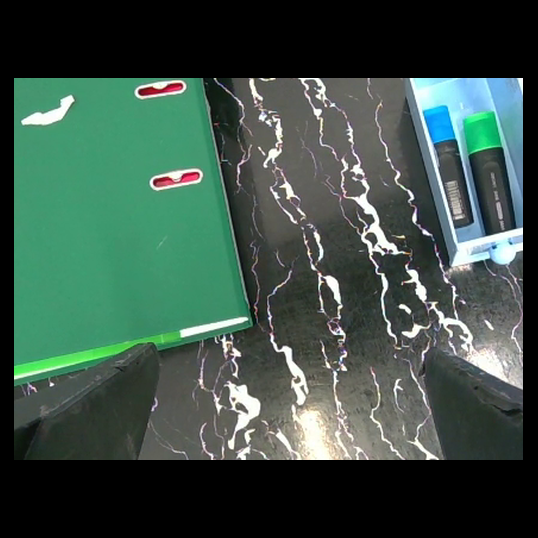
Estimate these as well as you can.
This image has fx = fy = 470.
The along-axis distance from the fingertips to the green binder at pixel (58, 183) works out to twenty-two centimetres.
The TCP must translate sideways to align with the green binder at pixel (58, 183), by nineteen centimetres left.
